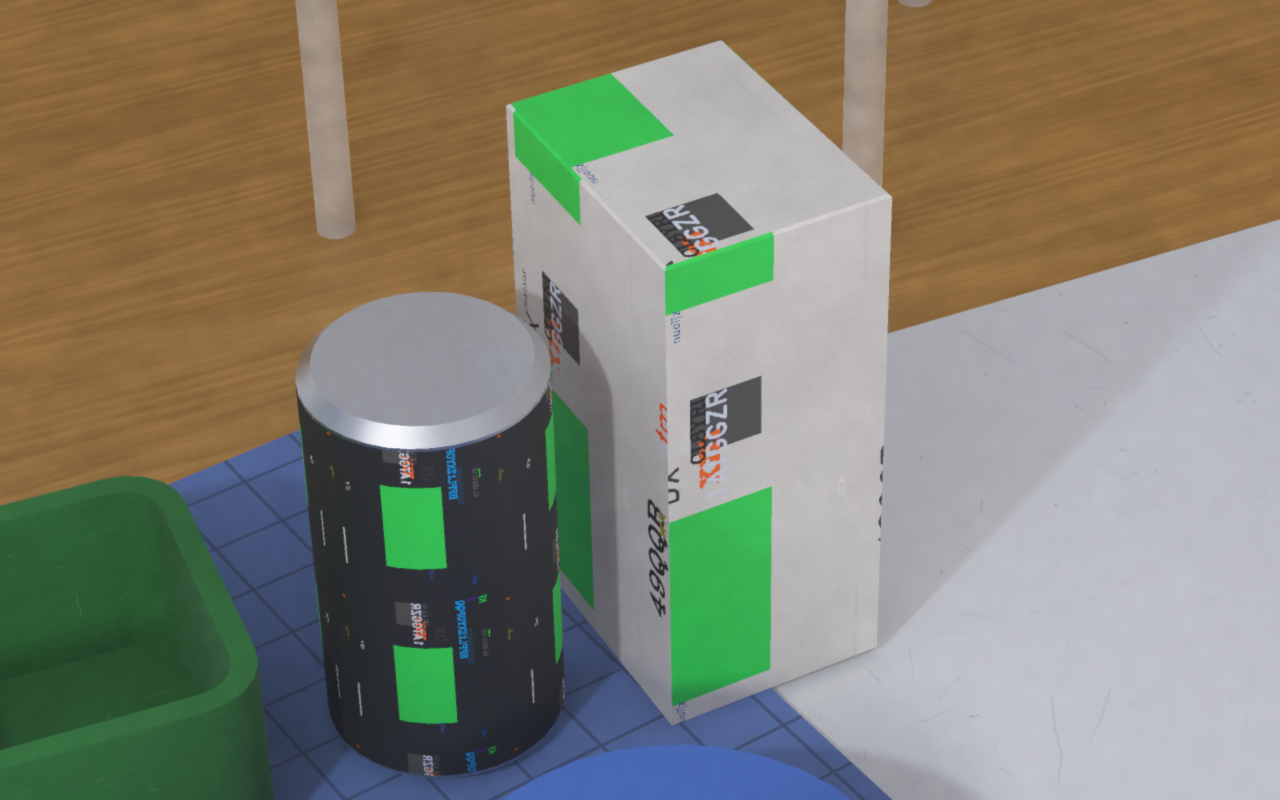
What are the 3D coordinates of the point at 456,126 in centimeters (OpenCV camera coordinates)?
(-13.8, -20.6, 250.0)

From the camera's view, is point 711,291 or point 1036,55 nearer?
point 711,291

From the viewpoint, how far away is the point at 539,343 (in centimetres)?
86.1

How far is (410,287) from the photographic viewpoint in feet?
7.66

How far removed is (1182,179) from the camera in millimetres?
2426

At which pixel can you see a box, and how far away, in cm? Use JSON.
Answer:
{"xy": [707, 371], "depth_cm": 85.1}

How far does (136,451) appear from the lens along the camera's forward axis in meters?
2.19

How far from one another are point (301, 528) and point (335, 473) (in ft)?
0.49

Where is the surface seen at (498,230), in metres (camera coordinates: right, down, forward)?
(-0.102, -0.122, 2.390)

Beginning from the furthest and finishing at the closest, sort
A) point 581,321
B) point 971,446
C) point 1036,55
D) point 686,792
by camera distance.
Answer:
1. point 1036,55
2. point 971,446
3. point 581,321
4. point 686,792

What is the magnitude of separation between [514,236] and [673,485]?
91 millimetres

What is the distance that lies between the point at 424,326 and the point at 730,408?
83 millimetres

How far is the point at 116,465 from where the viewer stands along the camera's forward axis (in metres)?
2.18

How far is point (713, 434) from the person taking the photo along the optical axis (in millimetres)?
865

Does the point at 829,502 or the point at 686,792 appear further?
the point at 829,502

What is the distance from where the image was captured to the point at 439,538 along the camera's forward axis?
84.8 cm

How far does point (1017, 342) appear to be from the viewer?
3.484 feet
